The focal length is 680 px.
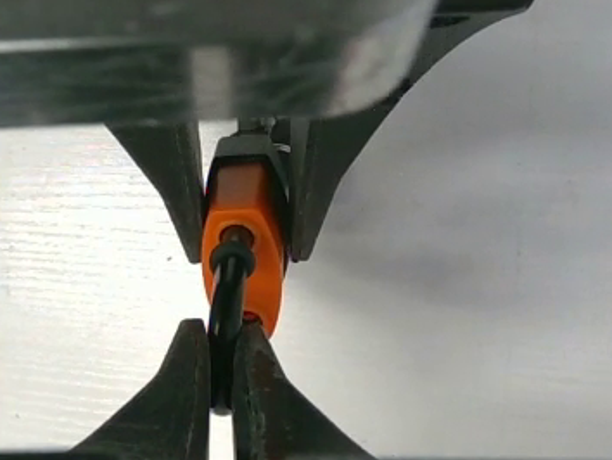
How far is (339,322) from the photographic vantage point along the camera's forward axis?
0.785ft

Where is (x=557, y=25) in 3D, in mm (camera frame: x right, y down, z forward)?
(81, -66, 232)

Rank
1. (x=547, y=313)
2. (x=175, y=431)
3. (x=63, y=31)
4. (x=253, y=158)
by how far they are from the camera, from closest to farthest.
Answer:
(x=63, y=31), (x=175, y=431), (x=253, y=158), (x=547, y=313)

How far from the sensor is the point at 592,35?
0.232 m

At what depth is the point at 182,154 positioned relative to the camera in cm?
14.4

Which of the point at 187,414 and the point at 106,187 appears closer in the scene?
the point at 187,414

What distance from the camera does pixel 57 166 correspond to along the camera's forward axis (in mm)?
242

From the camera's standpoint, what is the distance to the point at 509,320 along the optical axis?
23.6cm

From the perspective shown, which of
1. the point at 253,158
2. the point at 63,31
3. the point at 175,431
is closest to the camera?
the point at 63,31

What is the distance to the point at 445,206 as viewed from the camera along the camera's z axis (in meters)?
0.236

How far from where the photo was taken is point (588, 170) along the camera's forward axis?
0.765 feet

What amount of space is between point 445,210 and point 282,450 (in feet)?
0.551

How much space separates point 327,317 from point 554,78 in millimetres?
109

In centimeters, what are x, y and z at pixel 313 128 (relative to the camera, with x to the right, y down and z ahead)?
(0.1, -2.0, 13.9)

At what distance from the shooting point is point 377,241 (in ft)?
0.779

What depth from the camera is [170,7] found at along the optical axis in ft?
0.121

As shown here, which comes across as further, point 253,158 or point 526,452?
point 526,452

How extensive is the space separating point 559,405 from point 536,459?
0.066 ft

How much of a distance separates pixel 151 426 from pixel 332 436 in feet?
0.077

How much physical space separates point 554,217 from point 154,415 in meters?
0.180

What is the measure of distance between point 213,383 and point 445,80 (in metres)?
0.161

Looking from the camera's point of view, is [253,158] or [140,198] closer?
[253,158]

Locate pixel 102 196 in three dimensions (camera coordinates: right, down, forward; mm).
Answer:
(-74, -12, 242)
